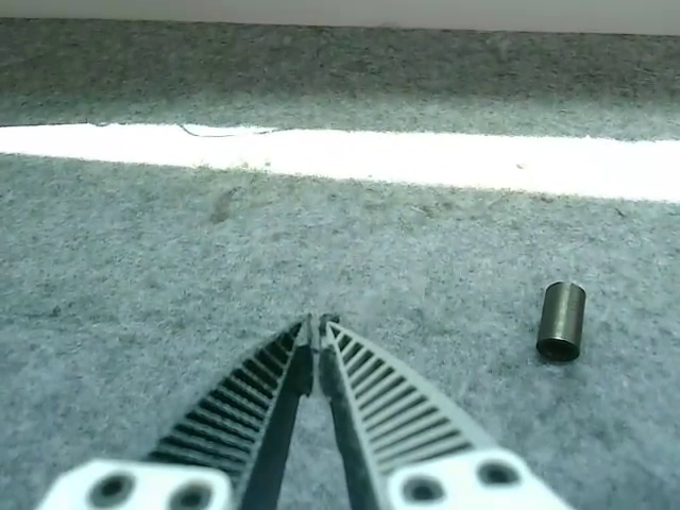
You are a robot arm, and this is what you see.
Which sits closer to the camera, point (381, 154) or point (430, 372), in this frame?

point (430, 372)

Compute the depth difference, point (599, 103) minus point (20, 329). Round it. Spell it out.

five inches

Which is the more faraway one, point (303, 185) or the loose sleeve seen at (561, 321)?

point (303, 185)

